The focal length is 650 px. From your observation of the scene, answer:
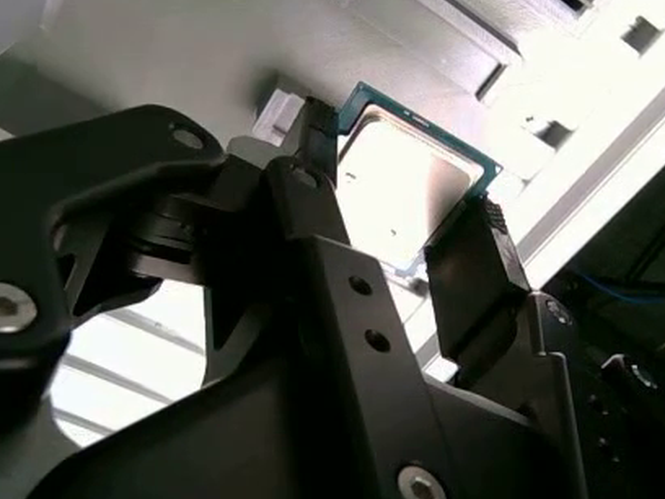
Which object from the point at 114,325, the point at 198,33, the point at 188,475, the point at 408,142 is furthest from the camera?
the point at 114,325

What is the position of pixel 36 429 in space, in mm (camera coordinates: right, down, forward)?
(-32, 20, 69)

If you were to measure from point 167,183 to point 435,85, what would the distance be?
13.0cm

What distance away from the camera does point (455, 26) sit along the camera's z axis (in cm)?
19.2

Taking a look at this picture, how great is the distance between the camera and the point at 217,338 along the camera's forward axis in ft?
0.361

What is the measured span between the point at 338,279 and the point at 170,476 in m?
0.037

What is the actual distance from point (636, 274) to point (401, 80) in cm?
114.7

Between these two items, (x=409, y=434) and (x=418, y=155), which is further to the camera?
(x=418, y=155)

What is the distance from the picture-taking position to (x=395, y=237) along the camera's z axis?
0.161 meters

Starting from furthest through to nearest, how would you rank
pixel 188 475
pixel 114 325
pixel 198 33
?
pixel 114 325 → pixel 198 33 → pixel 188 475

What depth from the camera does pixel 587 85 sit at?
217 millimetres

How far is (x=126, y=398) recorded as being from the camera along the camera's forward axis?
0.309 m

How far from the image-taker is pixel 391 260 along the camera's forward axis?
0.164 m

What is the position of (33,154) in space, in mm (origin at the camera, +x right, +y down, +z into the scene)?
(-40, -13, 89)

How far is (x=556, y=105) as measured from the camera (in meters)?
0.221

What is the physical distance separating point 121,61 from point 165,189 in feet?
0.405

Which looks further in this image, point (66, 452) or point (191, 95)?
point (191, 95)

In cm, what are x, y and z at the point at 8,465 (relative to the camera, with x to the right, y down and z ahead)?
(-3.3, 2.2, 6.4)

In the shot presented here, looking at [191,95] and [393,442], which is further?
[191,95]

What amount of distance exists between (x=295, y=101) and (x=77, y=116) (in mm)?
75

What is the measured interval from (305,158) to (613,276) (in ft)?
4.090

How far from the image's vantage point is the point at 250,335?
0.100 metres

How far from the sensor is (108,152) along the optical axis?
0.097m
